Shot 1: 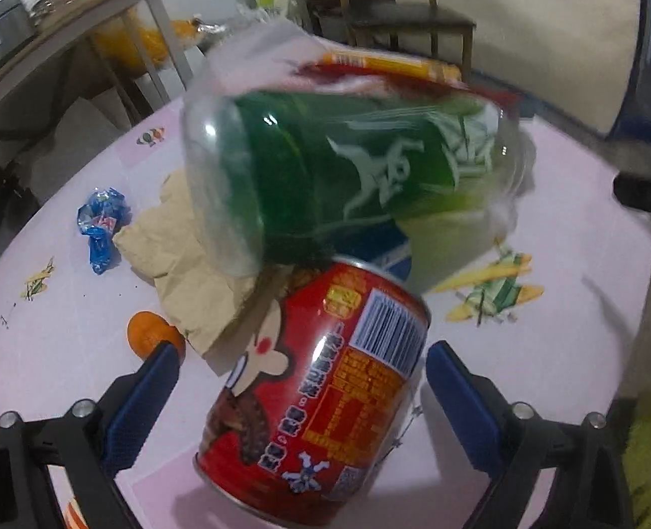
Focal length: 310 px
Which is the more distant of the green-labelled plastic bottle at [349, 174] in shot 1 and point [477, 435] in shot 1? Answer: The green-labelled plastic bottle at [349, 174] in shot 1.
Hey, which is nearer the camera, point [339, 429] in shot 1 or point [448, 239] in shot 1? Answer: Point [339, 429] in shot 1.
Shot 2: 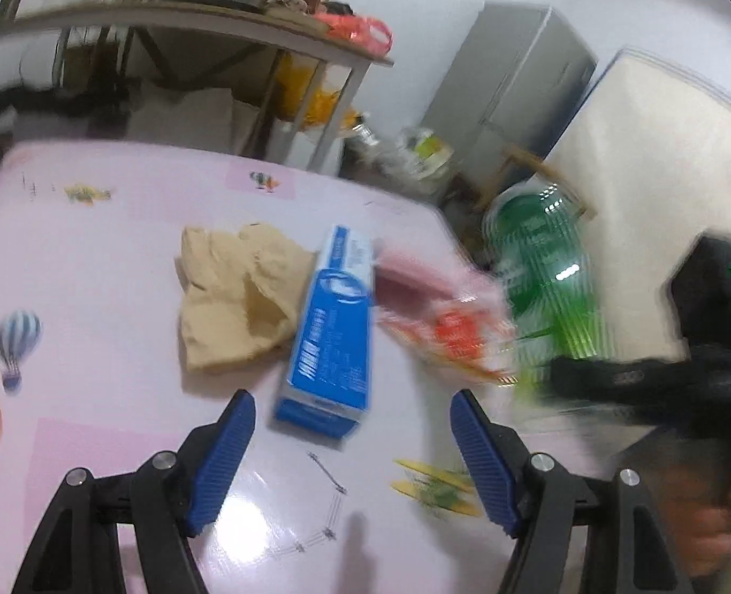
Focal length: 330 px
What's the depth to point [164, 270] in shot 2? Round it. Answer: 23 centimetres.
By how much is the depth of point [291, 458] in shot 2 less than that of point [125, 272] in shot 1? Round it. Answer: 4 centimetres.
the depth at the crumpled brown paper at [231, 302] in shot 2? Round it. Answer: 22 centimetres.
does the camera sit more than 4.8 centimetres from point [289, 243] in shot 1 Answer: Yes.
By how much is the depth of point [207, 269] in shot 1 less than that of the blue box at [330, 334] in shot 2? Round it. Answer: 3 centimetres.
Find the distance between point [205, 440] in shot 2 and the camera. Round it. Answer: 8 centimetres.
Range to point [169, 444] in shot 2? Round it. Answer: 14 centimetres.
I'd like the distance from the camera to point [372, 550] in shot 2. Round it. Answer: 14 centimetres.
